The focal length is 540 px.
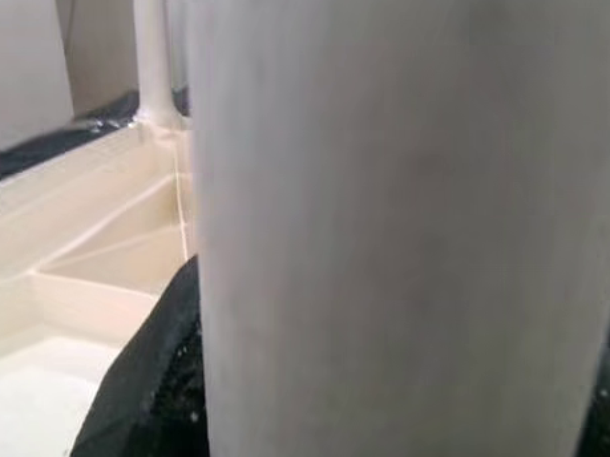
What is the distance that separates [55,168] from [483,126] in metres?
0.43

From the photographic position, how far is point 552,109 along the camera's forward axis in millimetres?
46

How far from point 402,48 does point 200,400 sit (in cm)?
4.5

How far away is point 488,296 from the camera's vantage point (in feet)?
0.18

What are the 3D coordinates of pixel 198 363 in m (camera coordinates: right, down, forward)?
(-0.013, 0.016, 0.065)

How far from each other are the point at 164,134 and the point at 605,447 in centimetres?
48.7

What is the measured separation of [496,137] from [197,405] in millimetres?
44

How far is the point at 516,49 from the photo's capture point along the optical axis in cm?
4.3

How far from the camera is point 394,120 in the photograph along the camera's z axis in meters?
0.05

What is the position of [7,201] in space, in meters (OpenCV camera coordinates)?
(-0.208, -0.019, 0.373)

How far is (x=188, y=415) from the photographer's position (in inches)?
2.47

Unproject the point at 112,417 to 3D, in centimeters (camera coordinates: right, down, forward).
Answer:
(-2.1, 2.1, 6.0)

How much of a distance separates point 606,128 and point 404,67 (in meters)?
0.02

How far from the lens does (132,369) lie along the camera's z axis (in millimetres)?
65

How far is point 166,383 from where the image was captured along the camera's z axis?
6.2 centimetres

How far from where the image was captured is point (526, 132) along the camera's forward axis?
1.83 inches

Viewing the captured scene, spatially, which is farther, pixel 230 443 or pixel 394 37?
pixel 230 443

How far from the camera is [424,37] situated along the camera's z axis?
42 millimetres
